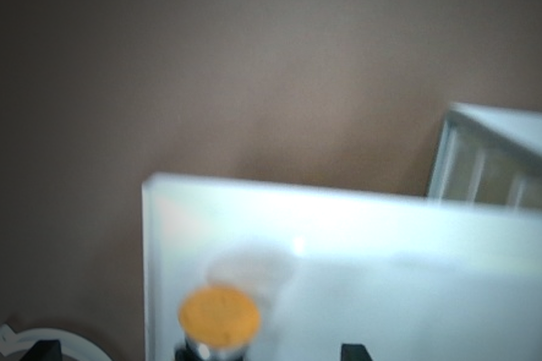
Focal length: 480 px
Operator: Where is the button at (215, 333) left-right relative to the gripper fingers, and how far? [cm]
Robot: Maybe 0.2 cm right.
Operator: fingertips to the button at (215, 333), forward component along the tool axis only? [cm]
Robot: Approximately 5.1 cm.
